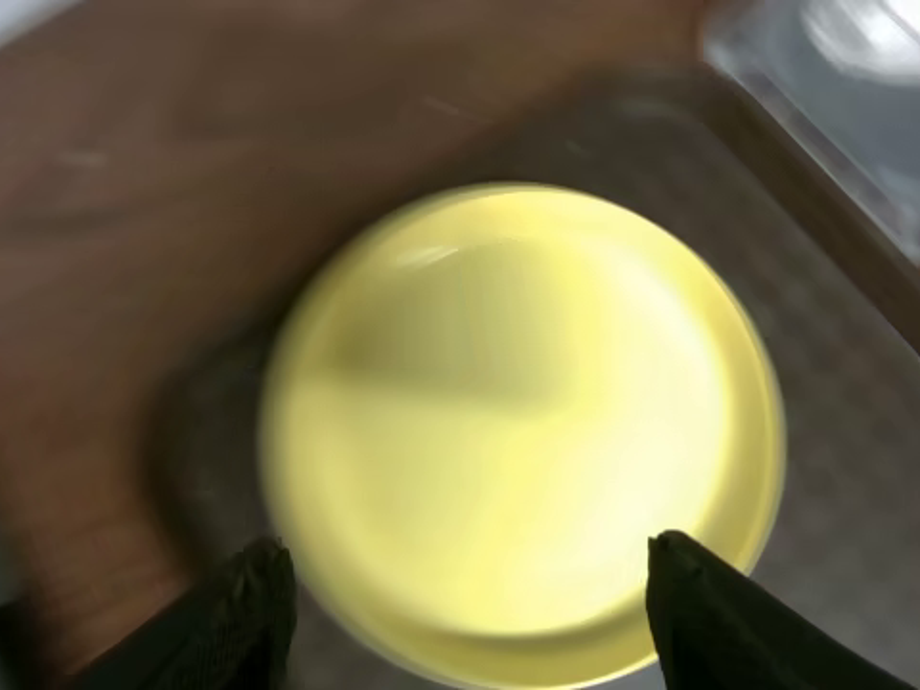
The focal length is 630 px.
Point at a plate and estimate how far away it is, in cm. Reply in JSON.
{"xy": [524, 405], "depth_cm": 25.3}
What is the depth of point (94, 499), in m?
0.260
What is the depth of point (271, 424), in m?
0.242
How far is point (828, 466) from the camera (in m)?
0.242
